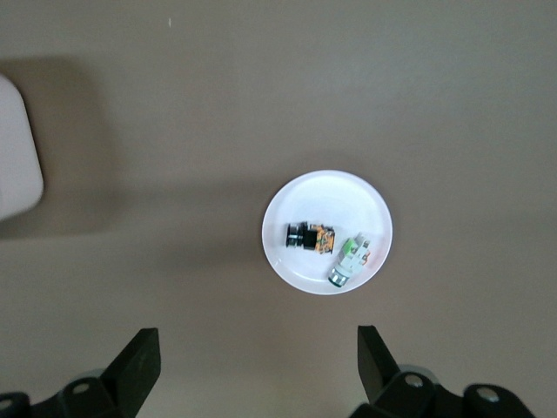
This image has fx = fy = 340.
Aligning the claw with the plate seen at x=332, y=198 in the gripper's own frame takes 8.7 cm right and 4.0 cm up.
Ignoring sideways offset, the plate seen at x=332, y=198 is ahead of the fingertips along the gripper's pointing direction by 32.0 cm.
